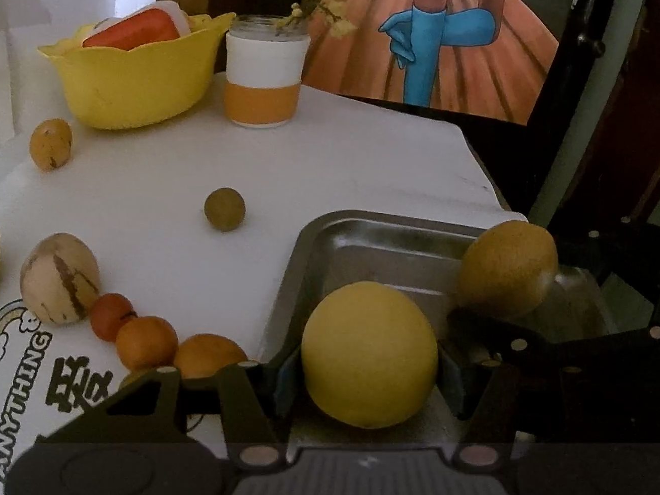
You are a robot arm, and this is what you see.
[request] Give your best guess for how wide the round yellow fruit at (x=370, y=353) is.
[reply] The round yellow fruit at (x=370, y=353): about 5.0 cm.
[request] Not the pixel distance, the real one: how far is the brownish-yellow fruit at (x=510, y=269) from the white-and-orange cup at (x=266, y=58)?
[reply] My estimate is 27.7 cm.
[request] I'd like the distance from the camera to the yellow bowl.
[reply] Looks like 26.3 cm.
